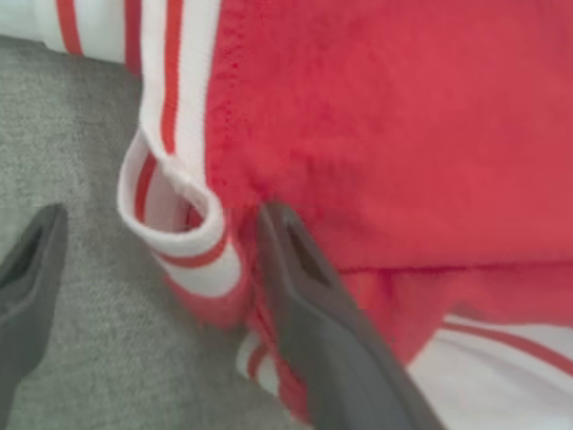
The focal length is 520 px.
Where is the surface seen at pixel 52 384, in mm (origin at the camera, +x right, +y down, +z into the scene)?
(-42, 31, 86)

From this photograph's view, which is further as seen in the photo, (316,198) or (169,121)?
(316,198)

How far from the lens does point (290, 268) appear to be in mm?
91

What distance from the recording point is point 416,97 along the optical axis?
123 millimetres

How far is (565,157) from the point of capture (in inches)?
5.32

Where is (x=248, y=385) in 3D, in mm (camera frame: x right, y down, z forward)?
(-8, 36, 110)

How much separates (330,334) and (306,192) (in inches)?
1.60

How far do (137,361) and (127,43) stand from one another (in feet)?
0.227

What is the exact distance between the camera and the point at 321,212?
0.377 ft

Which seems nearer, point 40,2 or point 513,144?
point 40,2

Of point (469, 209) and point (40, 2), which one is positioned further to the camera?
point (469, 209)

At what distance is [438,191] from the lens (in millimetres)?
119

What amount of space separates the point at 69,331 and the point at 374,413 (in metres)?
0.056

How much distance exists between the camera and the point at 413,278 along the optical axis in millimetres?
118

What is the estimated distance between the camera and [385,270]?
4.62 inches

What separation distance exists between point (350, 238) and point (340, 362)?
40 mm

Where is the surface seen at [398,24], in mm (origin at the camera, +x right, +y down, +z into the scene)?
(25, -43, 123)

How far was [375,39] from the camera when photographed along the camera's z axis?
0.121 metres

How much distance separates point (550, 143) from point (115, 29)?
103 millimetres

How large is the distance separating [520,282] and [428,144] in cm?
3.5

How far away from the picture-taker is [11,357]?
0.071 metres
